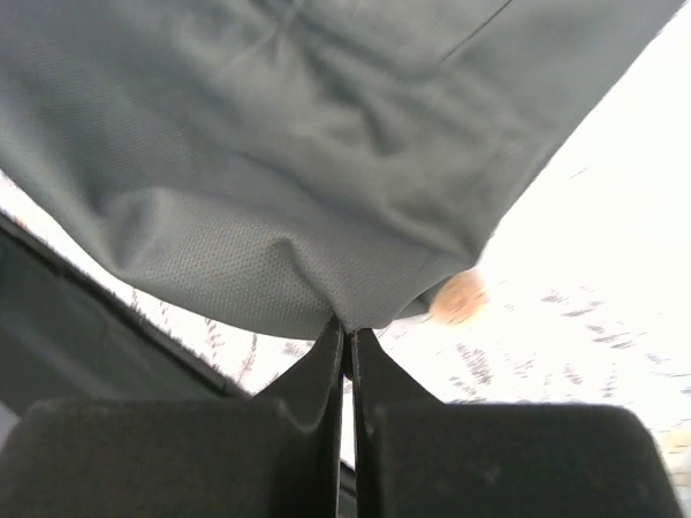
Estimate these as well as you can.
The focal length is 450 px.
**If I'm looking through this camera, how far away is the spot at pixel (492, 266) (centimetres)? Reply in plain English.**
The picture puts the spot at pixel (492, 266) at a depth of 21.7 cm.

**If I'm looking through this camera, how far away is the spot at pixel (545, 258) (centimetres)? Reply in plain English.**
The picture puts the spot at pixel (545, 258) at a depth of 20.9 cm.

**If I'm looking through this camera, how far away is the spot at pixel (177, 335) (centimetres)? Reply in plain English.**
The picture puts the spot at pixel (177, 335) at a depth of 28.1 cm.

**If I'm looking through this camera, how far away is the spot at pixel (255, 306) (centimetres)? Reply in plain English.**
The picture puts the spot at pixel (255, 306) at a depth of 14.2 cm.

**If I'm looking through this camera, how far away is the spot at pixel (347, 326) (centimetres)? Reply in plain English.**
The picture puts the spot at pixel (347, 326) at a depth of 13.2 cm.

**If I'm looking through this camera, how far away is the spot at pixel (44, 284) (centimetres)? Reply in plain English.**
The picture puts the spot at pixel (44, 284) at a depth of 31.4 cm.

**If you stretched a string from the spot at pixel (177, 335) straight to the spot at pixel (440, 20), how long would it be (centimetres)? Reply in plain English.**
The distance from the spot at pixel (177, 335) to the spot at pixel (440, 20) is 22.7 cm.

